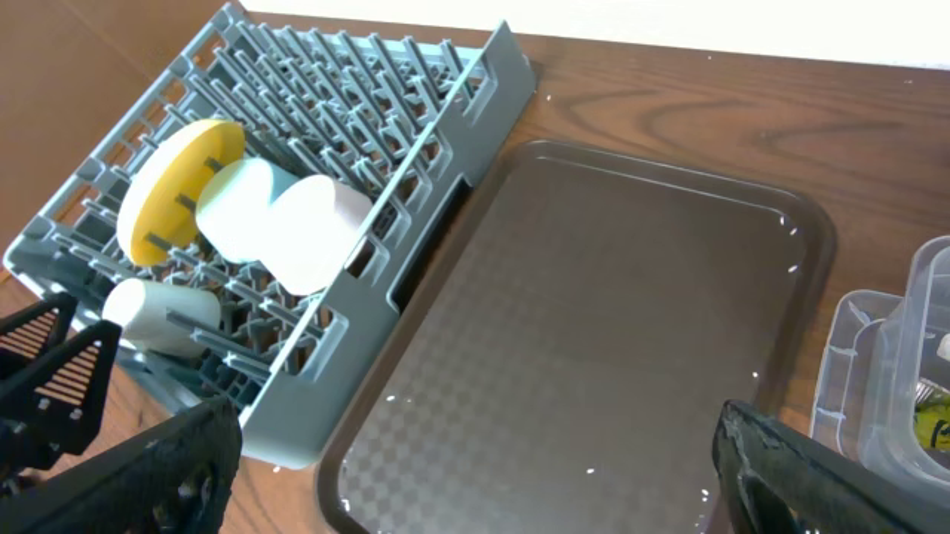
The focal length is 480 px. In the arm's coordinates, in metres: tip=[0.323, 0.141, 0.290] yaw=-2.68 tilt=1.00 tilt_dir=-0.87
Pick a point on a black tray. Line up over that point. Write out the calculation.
Black tray: pixel (612, 306)
Where the gripper would land: (617, 515)
Offset right in the picture ≈ 0.016 m
Offset up in the picture ≈ 0.156 m
Picture right, in the arm's axes = (cos(yaw), sin(yaw)) = (cos(-2.68), sin(-2.68)) = (-0.895, -0.445)
Picture up, in the arm's axes = (-sin(yaw), cos(yaw)) = (0.445, -0.895)
Move = offset right · picture right + offset up · picture up = 0.016 · (-0.895, -0.445) + 0.156 · (0.445, -0.895) = (0.055, -0.147) m
Target = tip + move = (0.323, 0.141) + (0.055, -0.147) = (0.378, -0.006) m
Length of the move = √(0.055² + (-0.147)²) = 0.157 m
Already lined up (within 0.02 m)? 0.157 ≥ 0.02, so no
